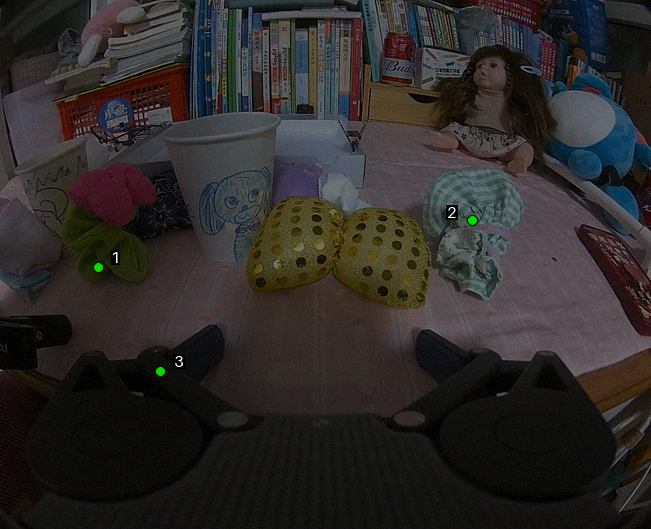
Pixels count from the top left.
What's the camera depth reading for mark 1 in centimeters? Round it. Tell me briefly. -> Roughly 17 centimetres.
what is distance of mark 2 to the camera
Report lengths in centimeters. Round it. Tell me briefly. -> Close to 18 centimetres.
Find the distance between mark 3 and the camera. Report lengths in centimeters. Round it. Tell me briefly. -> Close to 7 centimetres.
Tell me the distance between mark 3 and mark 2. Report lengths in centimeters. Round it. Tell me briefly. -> About 19 centimetres apart.
